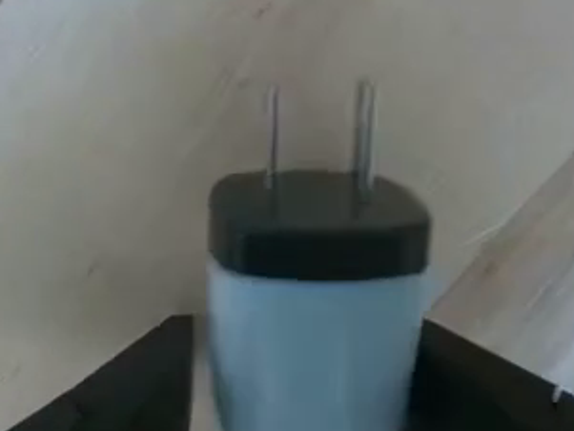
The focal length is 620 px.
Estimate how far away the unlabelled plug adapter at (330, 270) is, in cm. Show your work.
True size ~ 2.9 cm
Edge pixels: (210, 268), (424, 273)
Size in pixels = sqrt((424 - 210)**2 + (273 - 268)**2) = 214 px
Depth = focal length * true size / size in pixels = 620 * 2.9 / 214 = 8.4 cm
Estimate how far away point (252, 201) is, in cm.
8.9
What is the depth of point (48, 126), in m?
0.10
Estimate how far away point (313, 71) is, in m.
0.10
